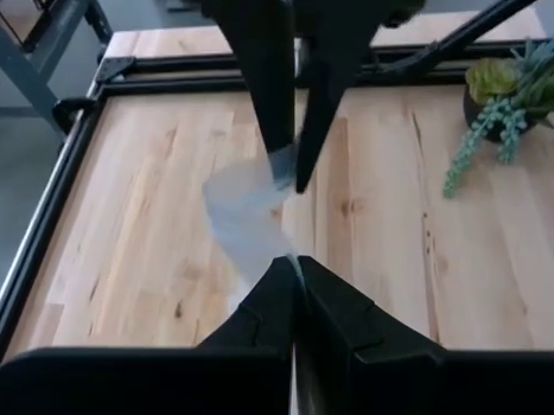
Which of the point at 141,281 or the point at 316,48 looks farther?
the point at 141,281

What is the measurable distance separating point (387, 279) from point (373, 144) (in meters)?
0.202

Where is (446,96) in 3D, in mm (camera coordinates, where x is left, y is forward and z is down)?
(-254, 584, -166)

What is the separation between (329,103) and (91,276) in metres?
0.451

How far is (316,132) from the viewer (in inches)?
5.51

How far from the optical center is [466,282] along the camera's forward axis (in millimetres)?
437

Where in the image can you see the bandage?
(248, 217)

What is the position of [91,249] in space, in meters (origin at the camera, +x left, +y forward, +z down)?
(0.249, 0.505, 0.057)

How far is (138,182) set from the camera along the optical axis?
55.7 cm

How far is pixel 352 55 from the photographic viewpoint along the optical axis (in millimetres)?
126

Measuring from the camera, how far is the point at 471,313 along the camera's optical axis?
42.0 cm

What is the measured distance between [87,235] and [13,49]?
1079mm

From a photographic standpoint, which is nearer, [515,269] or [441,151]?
[515,269]

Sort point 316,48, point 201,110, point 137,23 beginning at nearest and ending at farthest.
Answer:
point 316,48, point 201,110, point 137,23

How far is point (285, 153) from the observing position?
147mm

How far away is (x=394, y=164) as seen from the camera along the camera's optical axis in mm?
531

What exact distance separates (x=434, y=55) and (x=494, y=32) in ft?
0.564

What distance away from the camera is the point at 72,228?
1.722ft
